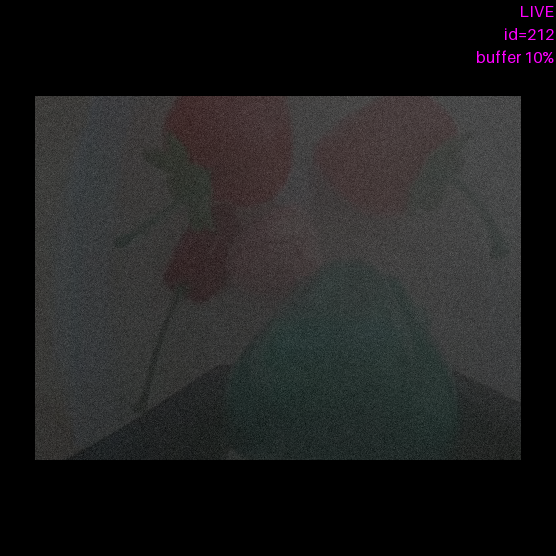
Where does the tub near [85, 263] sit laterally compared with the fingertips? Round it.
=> 0.08 m left
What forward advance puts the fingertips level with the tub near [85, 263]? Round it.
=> around 0.04 m
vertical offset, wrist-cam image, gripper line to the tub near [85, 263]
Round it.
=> 0.02 m up
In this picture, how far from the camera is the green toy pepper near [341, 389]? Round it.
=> around 0.07 m
